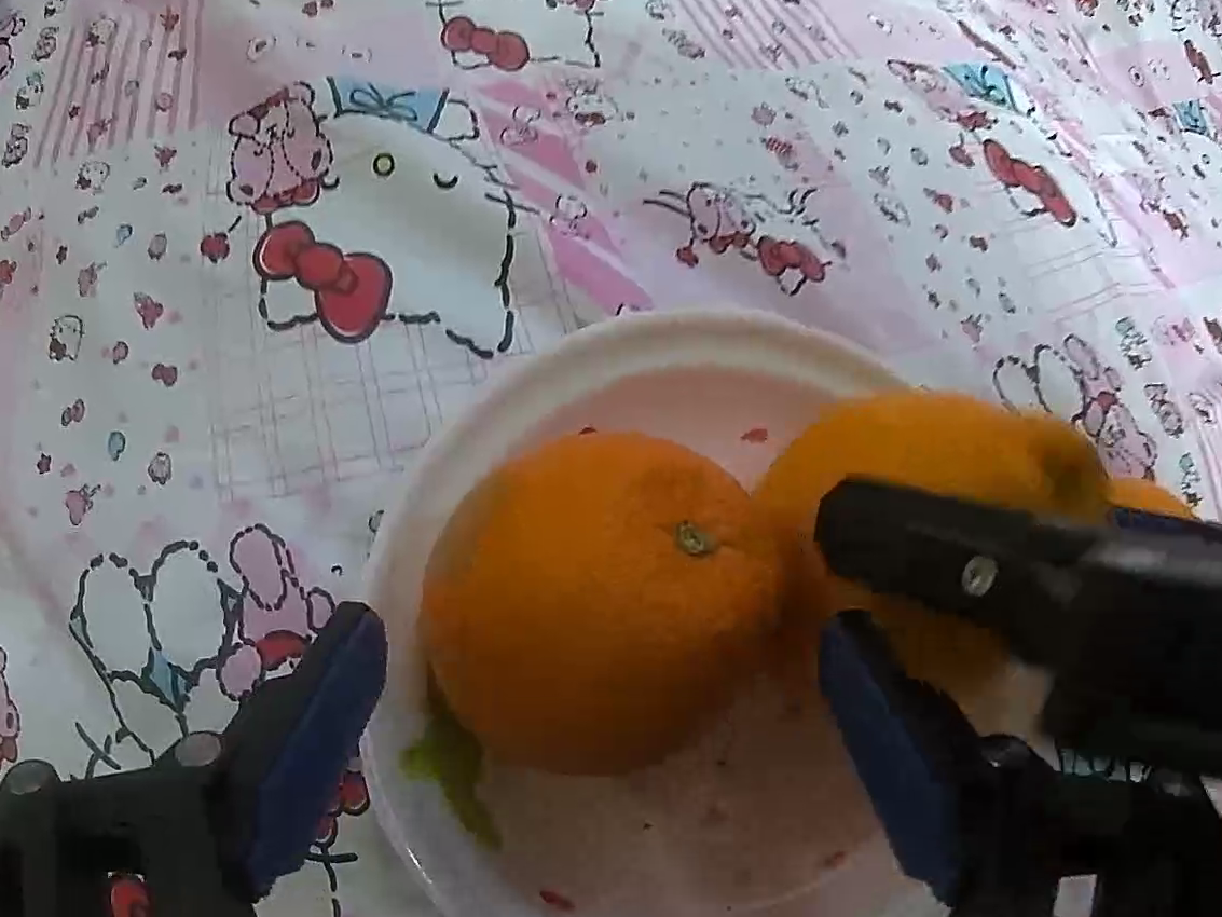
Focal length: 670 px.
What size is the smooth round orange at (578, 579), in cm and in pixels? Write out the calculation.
True size ≈ 6.4 cm
Opposite edges: (486, 478), (706, 720)
Size in the image = √((706 − 486)² + (720 − 478)²) = 327 px
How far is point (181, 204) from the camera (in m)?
0.198
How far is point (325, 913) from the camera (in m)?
0.126
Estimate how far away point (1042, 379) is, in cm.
23.6
